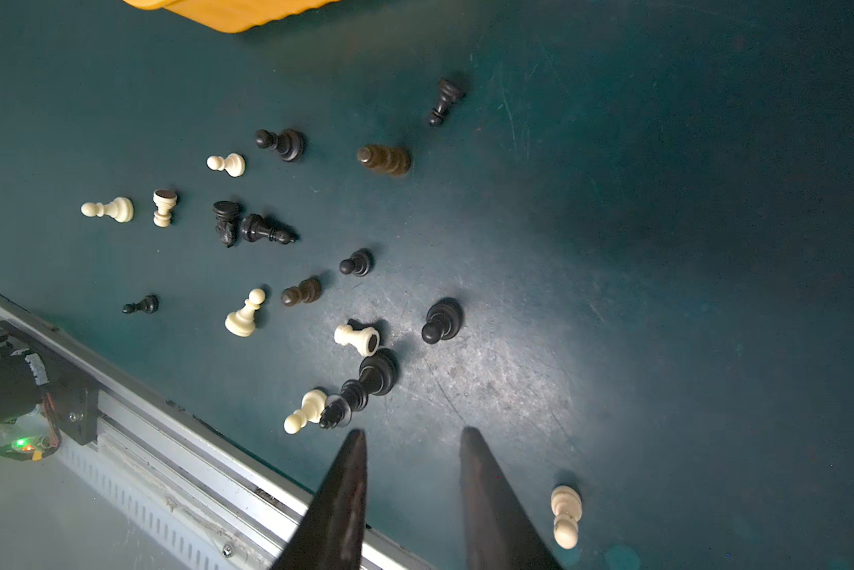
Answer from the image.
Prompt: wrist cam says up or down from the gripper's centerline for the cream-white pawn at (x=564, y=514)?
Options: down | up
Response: down

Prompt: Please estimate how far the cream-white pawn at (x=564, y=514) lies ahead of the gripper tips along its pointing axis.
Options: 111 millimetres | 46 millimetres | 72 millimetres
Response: 46 millimetres

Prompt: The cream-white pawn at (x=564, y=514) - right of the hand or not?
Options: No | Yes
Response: Yes

